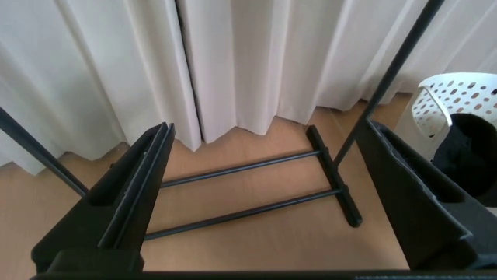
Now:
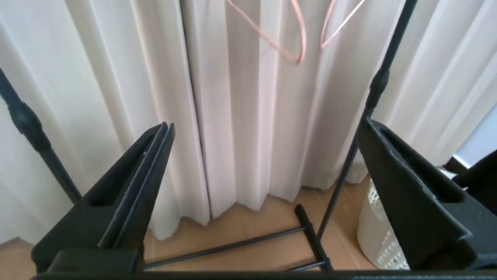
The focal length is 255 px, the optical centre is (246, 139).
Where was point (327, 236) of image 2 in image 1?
[345, 162]
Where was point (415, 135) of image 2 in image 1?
[473, 35]
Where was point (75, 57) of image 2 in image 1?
out of view
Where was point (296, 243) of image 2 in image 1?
[307, 168]
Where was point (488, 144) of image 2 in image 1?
out of view
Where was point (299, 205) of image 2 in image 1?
[312, 127]
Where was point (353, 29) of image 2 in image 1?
out of view
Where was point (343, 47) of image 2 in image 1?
out of view
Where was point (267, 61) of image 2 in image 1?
out of view
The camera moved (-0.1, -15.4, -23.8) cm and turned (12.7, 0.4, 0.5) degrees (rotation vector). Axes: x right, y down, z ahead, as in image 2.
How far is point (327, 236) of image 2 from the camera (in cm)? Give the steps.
Match in image 1: (345, 162)
Lens distortion: small
Corrected for the turn = (345, 162) rotated by (-12.7, -0.4, -0.5) degrees = (348, 220)
Disparity in x = 348 - 327 = 21 px
Pixels from centre = 348 - 246 = 102 px
Depth = (focal length * move right - pixels from centre * move ahead) / disparity = (255 * (-0.1) - 102 * (-23.8)) / 21 = (-25.5 - (-2427.6)) / 21 = 2402.1 / 21 = 114.4 cm
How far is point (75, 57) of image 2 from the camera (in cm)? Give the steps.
Match in image 1: out of view, so can't triangulate
Depth ≈ 62.0 cm
